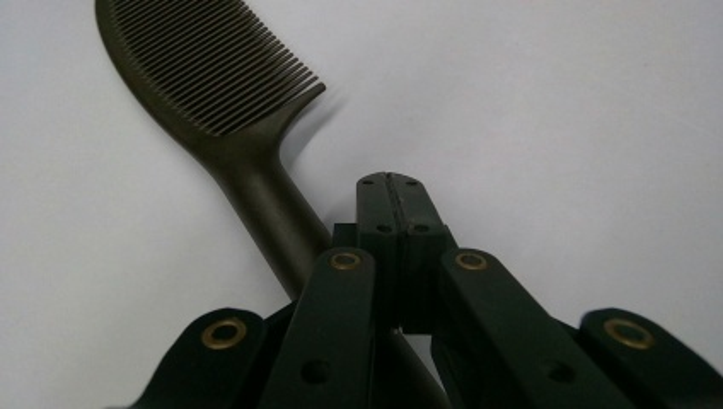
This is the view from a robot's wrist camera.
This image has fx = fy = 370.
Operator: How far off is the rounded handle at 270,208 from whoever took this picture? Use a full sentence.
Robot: The distance between the lens and the rounded handle at 270,208 is 3.6 in.
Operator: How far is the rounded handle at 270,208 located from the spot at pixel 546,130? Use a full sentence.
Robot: Between the rounded handle at 270,208 and the spot at pixel 546,130, the distance is 3.6 in.
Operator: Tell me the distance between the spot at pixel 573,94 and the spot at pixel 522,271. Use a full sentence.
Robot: The Euclidean distance from the spot at pixel 573,94 to the spot at pixel 522,271 measures 2.5 in.
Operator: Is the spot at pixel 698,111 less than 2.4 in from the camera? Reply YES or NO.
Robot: NO.
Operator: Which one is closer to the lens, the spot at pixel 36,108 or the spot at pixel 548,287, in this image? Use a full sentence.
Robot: Of the spot at pixel 36,108 and the spot at pixel 548,287, the camera is closer to the spot at pixel 548,287.
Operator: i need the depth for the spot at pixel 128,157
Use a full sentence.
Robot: The spot at pixel 128,157 sits 5.0 in from the camera.
